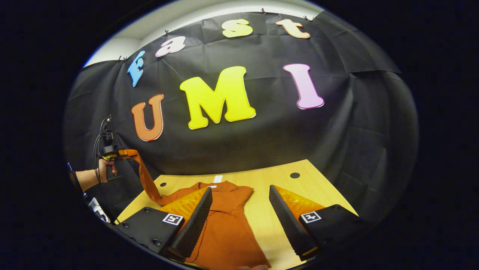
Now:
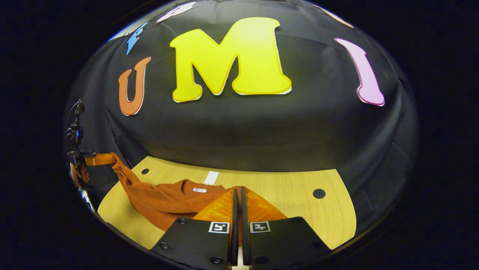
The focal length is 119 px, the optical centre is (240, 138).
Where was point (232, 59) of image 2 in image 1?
[223, 101]
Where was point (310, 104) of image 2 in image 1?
[269, 120]
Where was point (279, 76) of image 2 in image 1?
[248, 108]
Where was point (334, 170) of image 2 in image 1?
[306, 160]
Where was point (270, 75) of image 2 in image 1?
[243, 108]
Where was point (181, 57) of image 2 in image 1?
[191, 99]
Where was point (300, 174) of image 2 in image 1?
[279, 167]
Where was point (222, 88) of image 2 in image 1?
[219, 119]
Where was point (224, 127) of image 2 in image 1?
[223, 141]
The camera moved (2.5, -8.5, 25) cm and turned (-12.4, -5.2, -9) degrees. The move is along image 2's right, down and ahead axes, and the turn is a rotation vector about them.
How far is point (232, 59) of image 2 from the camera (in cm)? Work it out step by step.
In image 1: (223, 101)
Lens distortion: too large to triangulate
Depth by eye: about 25.9 cm
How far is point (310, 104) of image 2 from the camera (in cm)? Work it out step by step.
In image 1: (269, 120)
Lens distortion: too large to triangulate
Depth by eye: about 28.3 cm
